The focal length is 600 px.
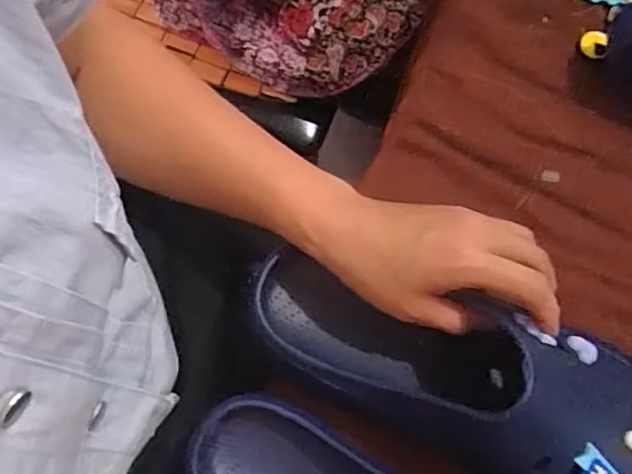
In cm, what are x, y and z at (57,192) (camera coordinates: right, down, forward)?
(-10.4, -1.8, 24.0)

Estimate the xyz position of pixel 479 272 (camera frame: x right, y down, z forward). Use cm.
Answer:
(9.0, 1.9, 32.7)

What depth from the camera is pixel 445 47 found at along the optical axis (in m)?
0.49

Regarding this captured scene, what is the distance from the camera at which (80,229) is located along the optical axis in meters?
0.25

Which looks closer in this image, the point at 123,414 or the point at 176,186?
the point at 123,414

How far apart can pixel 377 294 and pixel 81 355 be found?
0.17 m

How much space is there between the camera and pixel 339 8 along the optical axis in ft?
1.95

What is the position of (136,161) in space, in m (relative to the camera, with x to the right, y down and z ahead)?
(-0.113, -0.047, 0.375)

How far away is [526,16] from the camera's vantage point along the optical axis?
0.50 meters

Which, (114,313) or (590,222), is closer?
(114,313)

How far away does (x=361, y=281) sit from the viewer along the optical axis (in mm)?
354

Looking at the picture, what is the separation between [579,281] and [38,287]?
1.198ft

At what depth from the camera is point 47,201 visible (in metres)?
0.23

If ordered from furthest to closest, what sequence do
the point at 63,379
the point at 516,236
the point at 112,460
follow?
1. the point at 516,236
2. the point at 112,460
3. the point at 63,379

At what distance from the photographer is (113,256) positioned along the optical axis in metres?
0.28

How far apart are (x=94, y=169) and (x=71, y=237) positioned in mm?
38

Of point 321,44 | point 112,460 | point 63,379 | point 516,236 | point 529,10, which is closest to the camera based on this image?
point 63,379

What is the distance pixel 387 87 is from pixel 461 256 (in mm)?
341

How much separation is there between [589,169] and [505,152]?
0.07 meters

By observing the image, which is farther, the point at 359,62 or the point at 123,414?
the point at 359,62

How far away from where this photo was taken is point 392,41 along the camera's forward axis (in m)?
0.60

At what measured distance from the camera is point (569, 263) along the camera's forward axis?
0.44m

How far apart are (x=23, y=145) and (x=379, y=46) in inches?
17.46
